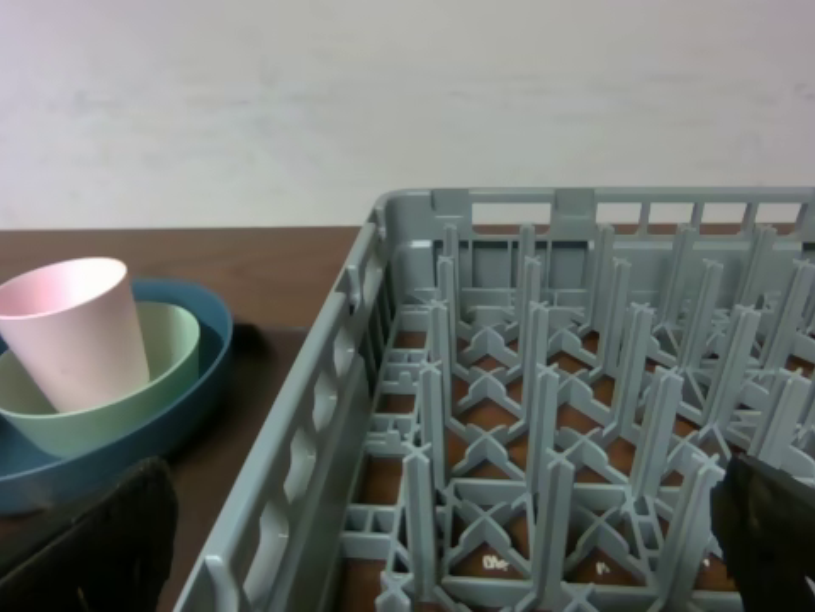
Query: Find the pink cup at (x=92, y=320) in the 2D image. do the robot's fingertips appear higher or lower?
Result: lower
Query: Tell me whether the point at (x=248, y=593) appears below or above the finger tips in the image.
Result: below
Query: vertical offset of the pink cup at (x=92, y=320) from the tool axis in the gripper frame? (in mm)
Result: down 64
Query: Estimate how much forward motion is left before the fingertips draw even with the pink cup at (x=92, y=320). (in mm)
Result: 201
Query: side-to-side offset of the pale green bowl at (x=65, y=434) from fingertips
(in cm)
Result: left 19.8
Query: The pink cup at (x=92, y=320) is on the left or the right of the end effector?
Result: left
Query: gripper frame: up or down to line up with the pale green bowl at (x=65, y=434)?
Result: down
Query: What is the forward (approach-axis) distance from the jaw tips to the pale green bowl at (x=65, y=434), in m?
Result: 0.162
